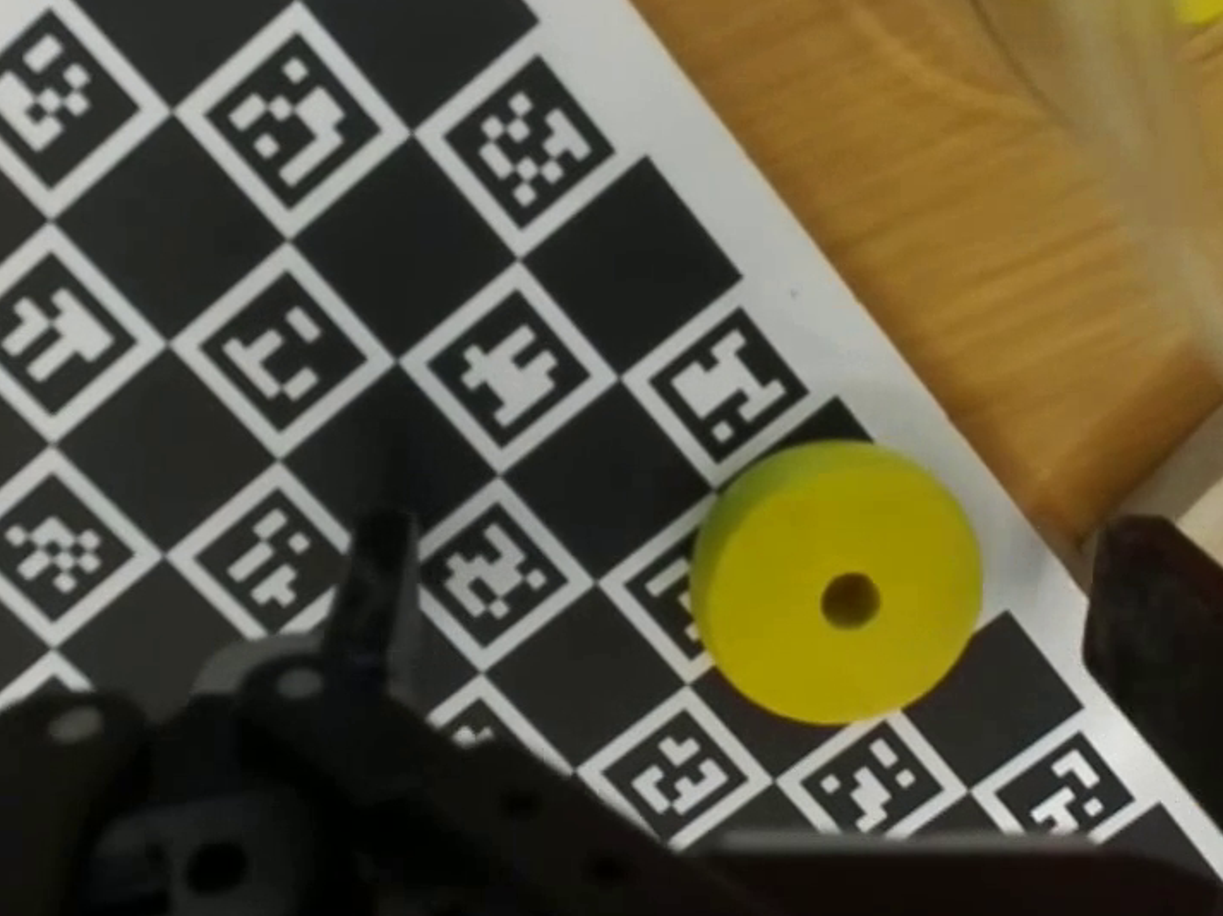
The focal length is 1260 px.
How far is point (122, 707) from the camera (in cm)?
11.0
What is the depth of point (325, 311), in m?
0.155
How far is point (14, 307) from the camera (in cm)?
15.3
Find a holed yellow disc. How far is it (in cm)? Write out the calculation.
Pixel: (843, 556)
Endpoints: (688, 583), (982, 583)
Apparent size = 982 - 688 = 294 px
Real size: about 3.7 cm
Depth = focal length * real size / apparent size = 1260 * 3.7 / 294 = 15.9 cm
